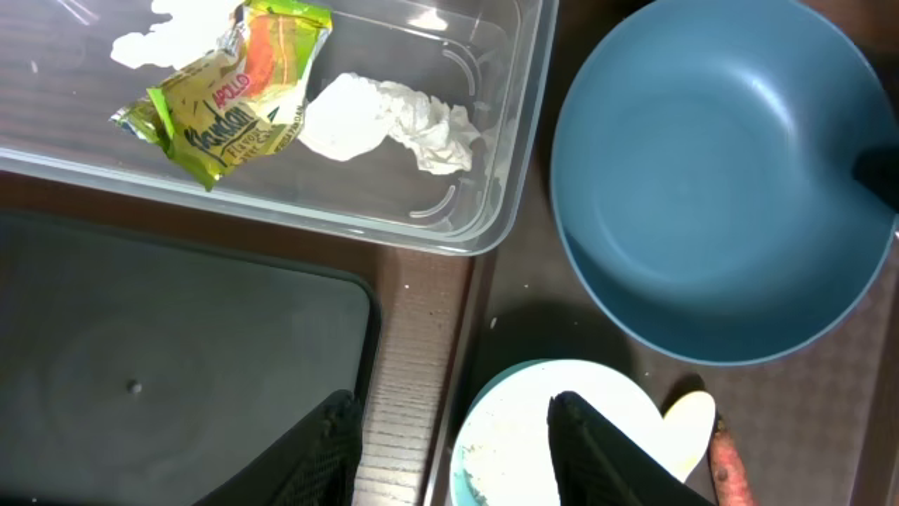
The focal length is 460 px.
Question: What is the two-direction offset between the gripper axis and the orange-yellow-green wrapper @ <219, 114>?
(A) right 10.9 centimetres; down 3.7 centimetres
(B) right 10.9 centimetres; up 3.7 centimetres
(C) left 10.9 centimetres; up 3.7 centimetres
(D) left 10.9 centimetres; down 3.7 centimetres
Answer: (C) left 10.9 centimetres; up 3.7 centimetres

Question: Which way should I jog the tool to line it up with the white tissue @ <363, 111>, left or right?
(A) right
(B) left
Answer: (B) left

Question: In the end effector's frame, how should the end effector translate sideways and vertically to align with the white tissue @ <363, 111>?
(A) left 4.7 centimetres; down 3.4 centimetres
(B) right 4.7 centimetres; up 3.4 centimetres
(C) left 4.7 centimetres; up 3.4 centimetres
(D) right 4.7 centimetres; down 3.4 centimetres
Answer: (C) left 4.7 centimetres; up 3.4 centimetres

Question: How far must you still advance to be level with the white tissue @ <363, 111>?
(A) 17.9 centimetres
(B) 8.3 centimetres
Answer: (A) 17.9 centimetres

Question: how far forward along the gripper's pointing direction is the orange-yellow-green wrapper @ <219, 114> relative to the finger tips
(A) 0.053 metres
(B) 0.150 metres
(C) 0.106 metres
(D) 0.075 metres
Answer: (B) 0.150 metres

